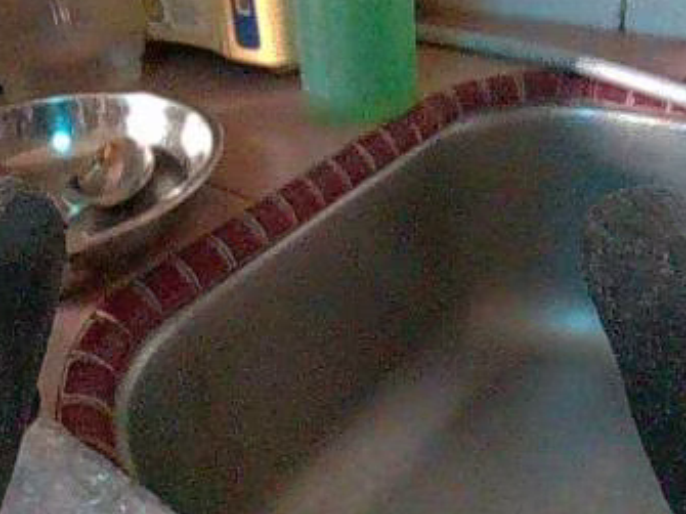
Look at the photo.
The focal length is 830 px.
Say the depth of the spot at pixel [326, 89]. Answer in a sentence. The depth of the spot at pixel [326, 89] is 402 mm.
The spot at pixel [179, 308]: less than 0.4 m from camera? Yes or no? Yes.
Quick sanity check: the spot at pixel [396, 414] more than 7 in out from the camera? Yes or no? Yes.
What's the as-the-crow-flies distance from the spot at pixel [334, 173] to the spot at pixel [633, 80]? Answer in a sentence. A straight line from the spot at pixel [334, 173] to the spot at pixel [633, 80] would be 161 mm long.
